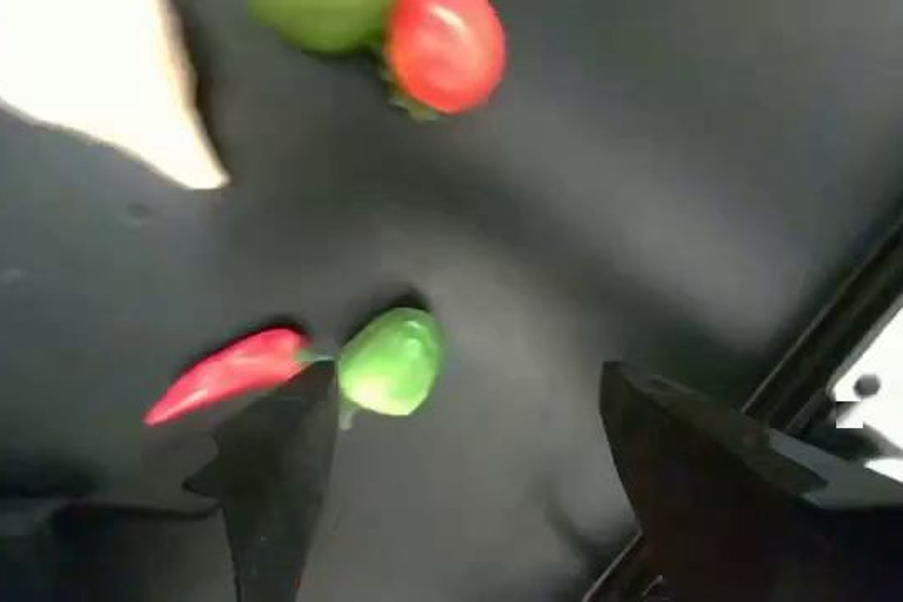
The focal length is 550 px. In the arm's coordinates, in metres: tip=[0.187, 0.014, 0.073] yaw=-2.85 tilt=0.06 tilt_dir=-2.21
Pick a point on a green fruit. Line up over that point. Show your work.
Green fruit: pixel (392, 357)
Where the gripper would land: (452, 277)
Gap right in the image ≈ -0.020 m
Gap up in the image ≈ -0.018 m
Image right, in the arm's axes = (cos(yaw), sin(yaw)) = (cos(-2.85), sin(-2.85)) = (-0.958, -0.287)
Image up, in the arm's axes = (-sin(yaw), cos(yaw)) = (0.287, -0.958)
Move = gap right × image right + gap up × image up = -0.020 × (-0.958, -0.287) + (-0.018) × (0.287, -0.958) = (0.014, 0.023) m
Goal = tip + move = (0.187, 0.014) + (0.014, 0.023) = (0.201, 0.037) m
Length of the move = √(0.014² + 0.023²) = 0.027 m
Lined up before the move (within 0.02 m)? 0.027 ≥ 0.02, so no
